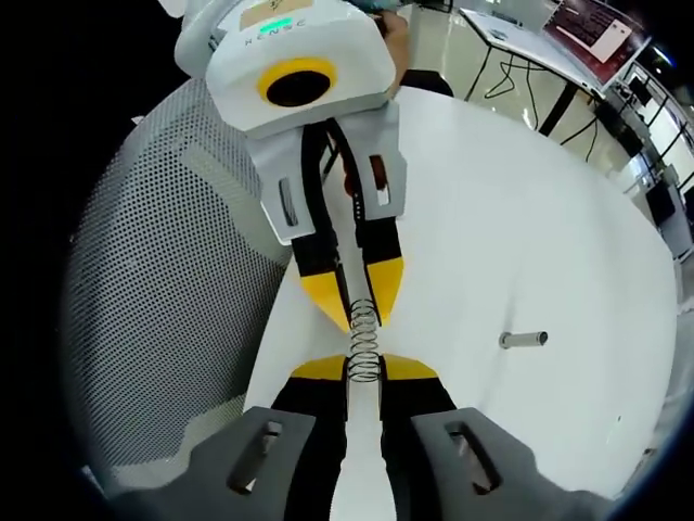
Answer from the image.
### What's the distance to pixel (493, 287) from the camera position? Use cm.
~19.5 cm

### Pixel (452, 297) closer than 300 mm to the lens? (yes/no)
yes

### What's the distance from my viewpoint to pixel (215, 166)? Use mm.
~146 mm

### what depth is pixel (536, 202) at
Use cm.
~22.7 cm

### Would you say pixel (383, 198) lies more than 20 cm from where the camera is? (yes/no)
no

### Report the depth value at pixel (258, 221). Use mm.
~196 mm

